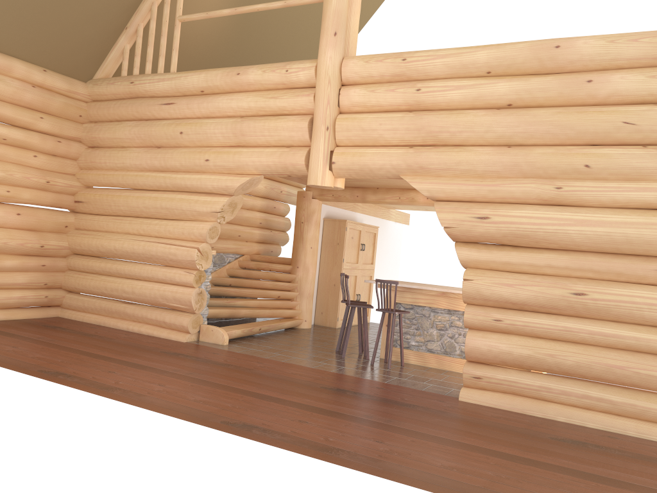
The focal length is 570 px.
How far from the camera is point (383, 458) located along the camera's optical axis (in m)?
4.73

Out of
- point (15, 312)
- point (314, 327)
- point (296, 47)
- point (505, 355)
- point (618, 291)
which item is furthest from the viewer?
point (296, 47)

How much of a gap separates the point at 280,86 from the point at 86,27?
12.8 feet

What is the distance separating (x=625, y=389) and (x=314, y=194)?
7279 mm

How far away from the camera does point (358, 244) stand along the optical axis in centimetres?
1329

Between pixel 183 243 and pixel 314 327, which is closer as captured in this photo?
pixel 183 243

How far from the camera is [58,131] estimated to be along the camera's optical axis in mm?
10180

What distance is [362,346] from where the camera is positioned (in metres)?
9.89

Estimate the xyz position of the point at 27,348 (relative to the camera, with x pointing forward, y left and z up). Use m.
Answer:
(7.65, 4.05, -1.37)

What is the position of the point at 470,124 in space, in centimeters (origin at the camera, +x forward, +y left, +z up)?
(719, -179, 154)

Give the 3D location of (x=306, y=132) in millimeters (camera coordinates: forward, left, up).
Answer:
(8344, 325, 1670)

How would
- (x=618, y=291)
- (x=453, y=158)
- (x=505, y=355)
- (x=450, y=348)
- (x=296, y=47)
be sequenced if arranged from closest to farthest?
(x=618, y=291)
(x=505, y=355)
(x=453, y=158)
(x=450, y=348)
(x=296, y=47)

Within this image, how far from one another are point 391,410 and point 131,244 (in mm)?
5681

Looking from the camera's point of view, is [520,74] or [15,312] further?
[15,312]

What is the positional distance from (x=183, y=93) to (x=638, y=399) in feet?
26.3

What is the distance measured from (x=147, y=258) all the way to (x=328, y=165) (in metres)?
3.69

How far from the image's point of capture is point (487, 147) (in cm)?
716

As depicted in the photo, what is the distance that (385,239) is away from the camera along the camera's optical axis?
1623 centimetres

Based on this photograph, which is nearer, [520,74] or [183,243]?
[520,74]

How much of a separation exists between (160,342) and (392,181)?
190 inches

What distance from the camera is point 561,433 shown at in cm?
595

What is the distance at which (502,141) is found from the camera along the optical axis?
279 inches

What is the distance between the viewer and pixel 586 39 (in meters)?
6.66
